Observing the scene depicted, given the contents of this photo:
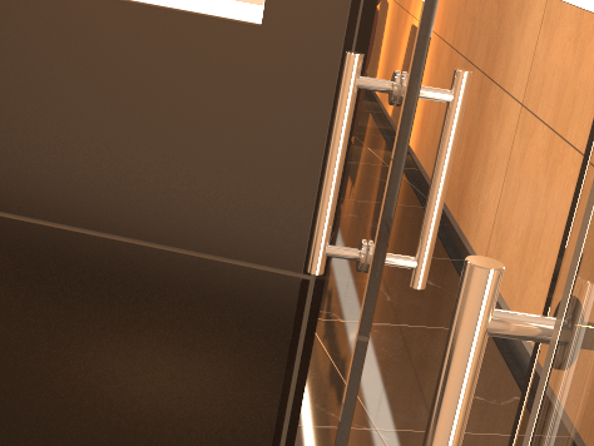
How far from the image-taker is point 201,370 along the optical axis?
2.55m

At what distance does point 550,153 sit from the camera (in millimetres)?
4822

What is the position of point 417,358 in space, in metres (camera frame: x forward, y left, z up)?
(4.58, -0.50, -0.56)

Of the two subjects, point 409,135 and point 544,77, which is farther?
point 544,77

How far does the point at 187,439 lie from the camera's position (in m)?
2.61

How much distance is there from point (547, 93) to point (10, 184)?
10.2 ft

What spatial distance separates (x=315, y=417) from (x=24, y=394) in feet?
3.39

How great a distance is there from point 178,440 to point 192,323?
0.99ft

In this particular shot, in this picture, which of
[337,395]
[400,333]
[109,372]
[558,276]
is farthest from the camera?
[400,333]

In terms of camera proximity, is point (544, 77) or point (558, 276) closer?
point (558, 276)

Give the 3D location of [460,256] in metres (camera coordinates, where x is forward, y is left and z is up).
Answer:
(6.10, -0.89, -0.18)

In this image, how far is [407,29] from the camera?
152 cm

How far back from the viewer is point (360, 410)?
4014 mm

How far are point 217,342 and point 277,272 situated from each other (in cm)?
22

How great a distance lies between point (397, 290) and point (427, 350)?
719 mm

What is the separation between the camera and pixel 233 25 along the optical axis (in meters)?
2.34

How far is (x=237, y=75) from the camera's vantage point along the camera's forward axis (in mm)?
2364

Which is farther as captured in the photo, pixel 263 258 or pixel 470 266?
pixel 263 258

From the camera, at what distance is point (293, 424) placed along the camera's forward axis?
2.17m

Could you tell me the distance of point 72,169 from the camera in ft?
8.11

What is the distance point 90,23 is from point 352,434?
1951mm

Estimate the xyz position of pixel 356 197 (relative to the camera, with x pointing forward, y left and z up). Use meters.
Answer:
(1.77, -0.09, 0.04)

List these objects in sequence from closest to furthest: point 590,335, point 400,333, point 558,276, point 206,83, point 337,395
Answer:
point 590,335 < point 558,276 < point 337,395 < point 206,83 < point 400,333
